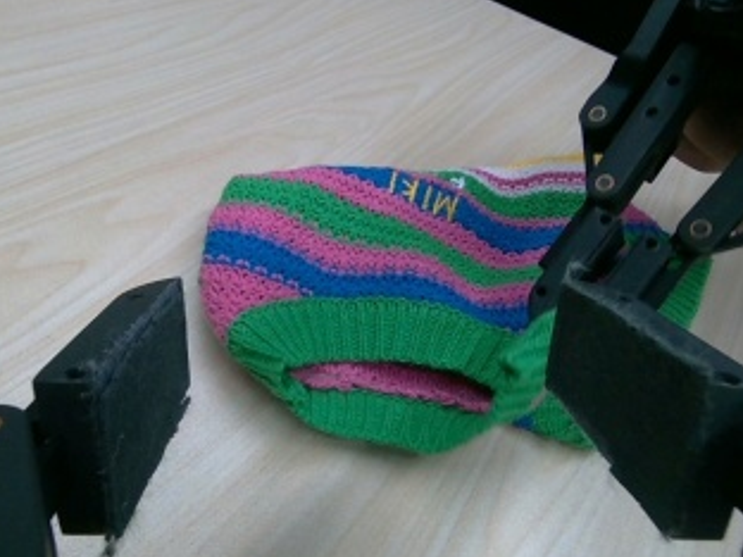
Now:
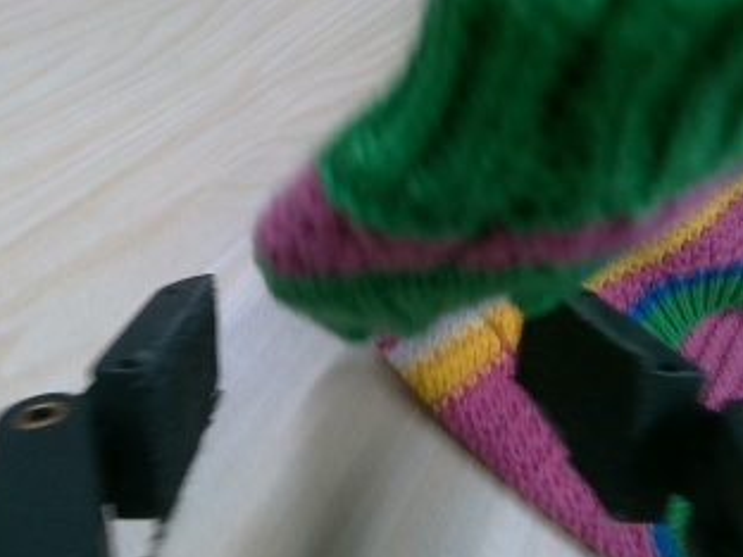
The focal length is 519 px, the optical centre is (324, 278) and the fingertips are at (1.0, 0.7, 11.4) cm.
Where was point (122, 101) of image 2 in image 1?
[205, 66]
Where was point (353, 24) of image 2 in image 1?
[392, 40]
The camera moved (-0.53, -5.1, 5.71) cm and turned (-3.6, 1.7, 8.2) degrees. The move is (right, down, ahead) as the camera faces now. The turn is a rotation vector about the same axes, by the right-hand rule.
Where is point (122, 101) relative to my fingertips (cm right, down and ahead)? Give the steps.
In image 1: (205, 66)
Lens distortion: small
Corrected for the turn = (205, 66) rotated by (3.6, -1.7, -8.2) degrees = (153, 46)
Shift in y = 46 - 101 = -55 px
Pixels from centre = 46 - 278 = -232 px
Depth = (focal length * move down - pixels from centre * move ahead) / shift = (519 * (-5.1) - (-232) * 5.71) / (-55) = (-2646.9 - (-1324.72)) / (-55) = -1322.18 / (-55) = 24.0 cm
Right of the camera: about -9.4 cm
Down from the camera: about -8.3 cm
From the fingertips = (right, down, depth) - fingertips = (-9.4, -8.3, 24.0) - (1.0, 0.7, 11.4) = (-10.4, -9.0, 12.6) cm
Would closing now pinch that exact spot? no
